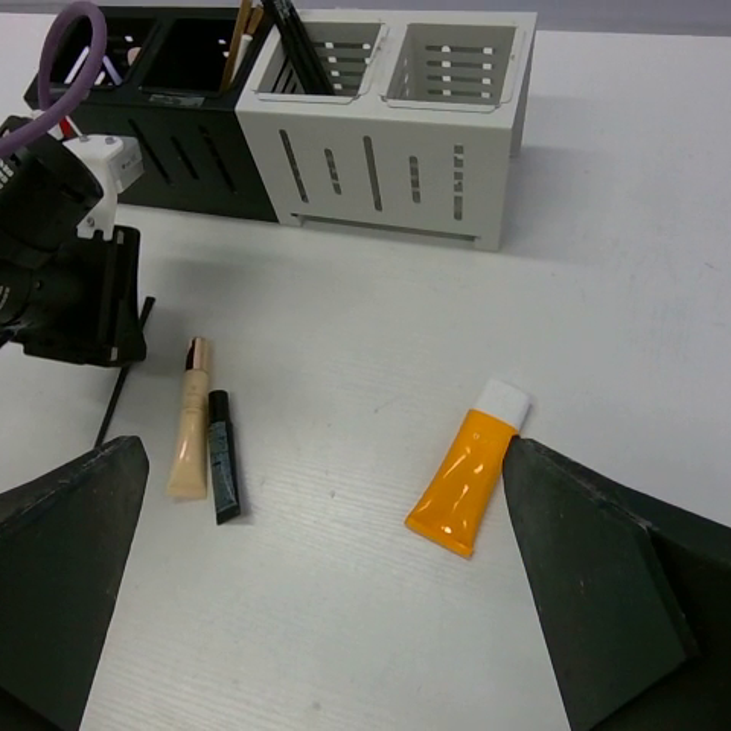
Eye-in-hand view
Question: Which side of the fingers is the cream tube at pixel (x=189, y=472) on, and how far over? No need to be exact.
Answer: Best guess: 4 inches to the left.

